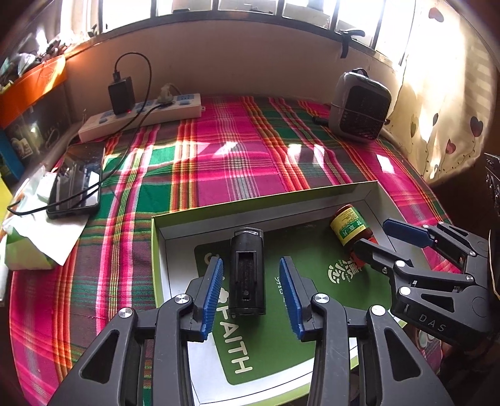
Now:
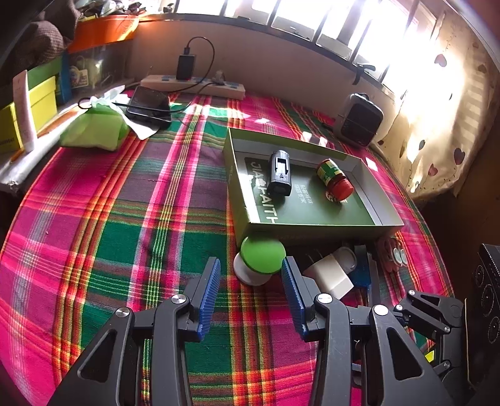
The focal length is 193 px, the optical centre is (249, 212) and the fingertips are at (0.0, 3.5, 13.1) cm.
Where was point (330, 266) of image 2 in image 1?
out of view
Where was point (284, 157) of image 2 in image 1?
[251, 246]
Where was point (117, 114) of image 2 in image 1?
[28, 239]
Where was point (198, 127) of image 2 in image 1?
[130, 203]
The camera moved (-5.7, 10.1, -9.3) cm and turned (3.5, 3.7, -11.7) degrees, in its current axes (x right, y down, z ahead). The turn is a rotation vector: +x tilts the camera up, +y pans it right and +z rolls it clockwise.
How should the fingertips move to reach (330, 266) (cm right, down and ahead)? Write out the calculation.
In image 1: out of view, so can't triangulate
Depth by eye ≈ 15.6 cm
Right of the camera ≈ 7.2 cm
Down from the camera ≈ 4.8 cm
From the fingertips = (right, down, depth) − fingertips = (7.2, 4.8, 15.6) − (0.0, 3.5, 13.1) = (7.2, 1.3, 2.5) cm
Between the fingers? no
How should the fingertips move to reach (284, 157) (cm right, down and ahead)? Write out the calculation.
In image 1: (251, 246)
Lens distortion: small
Corrected for the turn = (251, 246) rotated by (-3.5, -3.7, 11.7) degrees = (230, 257)
Shift in y = 257 − 157 = 100 px
Pixels from centre = 257 − 212 = 45 px
Depth = (focal length × move down − pixels from centre × move ahead) ÷ shift = (193 × 10.1 − 45 × (-9.3)) ÷ 100 = (1949.3 − (-418.5)) ÷ 100 = 2367.8 ÷ 100 = 23.7 cm
Right of the camera ≈ 4.5 cm
Down from the camera ≈ -6.9 cm
From the fingertips = (right, down, depth) − fingertips = (4.5, -6.9, 23.7) − (0.0, 3.5, 13.1) = (4.5, -10.4, 10.6) cm
Between the fingers? no
